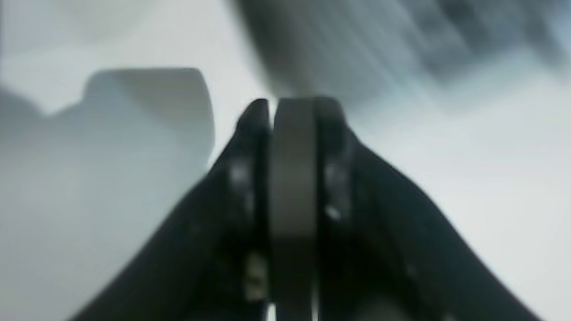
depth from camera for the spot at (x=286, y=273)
3.6 inches
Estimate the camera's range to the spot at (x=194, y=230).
3.2 inches
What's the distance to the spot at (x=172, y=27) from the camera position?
6.5 inches
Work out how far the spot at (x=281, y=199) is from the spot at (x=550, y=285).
6.2 inches
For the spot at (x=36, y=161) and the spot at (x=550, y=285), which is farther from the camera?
the spot at (x=550, y=285)
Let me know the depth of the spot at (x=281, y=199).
3.6 inches
